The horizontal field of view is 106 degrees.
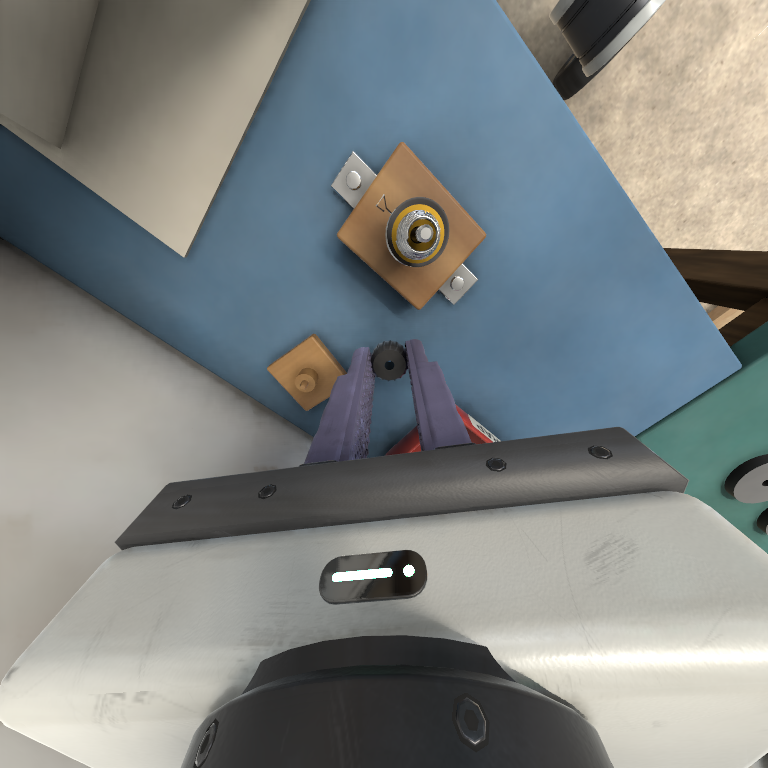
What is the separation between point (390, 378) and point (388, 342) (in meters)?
0.03

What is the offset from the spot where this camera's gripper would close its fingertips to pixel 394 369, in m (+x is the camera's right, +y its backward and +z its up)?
(0.003, 0.012, -0.008)

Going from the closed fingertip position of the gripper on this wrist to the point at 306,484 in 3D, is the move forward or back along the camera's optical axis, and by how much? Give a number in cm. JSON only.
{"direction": "back", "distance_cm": 13.3}

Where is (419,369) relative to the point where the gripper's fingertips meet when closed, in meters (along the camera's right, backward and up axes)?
(0.015, 0.056, -0.010)

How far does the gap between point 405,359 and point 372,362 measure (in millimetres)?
22

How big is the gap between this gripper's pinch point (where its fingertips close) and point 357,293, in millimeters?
56

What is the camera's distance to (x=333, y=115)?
6.68 inches

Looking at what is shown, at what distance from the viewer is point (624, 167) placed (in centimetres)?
82.4

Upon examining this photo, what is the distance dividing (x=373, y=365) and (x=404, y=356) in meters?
0.02

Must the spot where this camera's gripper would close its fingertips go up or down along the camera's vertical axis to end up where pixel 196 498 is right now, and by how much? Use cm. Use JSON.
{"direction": "down", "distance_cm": 4.9}

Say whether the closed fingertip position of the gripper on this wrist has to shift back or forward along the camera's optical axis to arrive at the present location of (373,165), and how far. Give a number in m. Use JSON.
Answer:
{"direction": "back", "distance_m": 0.027}

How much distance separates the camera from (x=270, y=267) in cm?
20.8

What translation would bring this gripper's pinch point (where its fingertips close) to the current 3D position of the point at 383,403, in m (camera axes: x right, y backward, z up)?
(-0.005, -0.050, -0.035)

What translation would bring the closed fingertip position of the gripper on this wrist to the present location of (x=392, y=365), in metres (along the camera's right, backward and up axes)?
(0.002, 0.007, -0.005)

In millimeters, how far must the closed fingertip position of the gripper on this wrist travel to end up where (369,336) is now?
34

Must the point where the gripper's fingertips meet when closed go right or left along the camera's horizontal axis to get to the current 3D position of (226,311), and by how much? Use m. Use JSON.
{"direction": "left", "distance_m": 0.126}

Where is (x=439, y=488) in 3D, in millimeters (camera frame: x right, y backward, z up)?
(13, -66, -24)

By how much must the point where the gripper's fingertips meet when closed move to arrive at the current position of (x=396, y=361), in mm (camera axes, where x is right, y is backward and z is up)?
(4, 15, -3)

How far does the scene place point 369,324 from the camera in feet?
0.74

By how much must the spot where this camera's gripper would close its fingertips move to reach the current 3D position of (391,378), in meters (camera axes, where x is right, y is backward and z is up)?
(0.001, 0.009, -0.014)
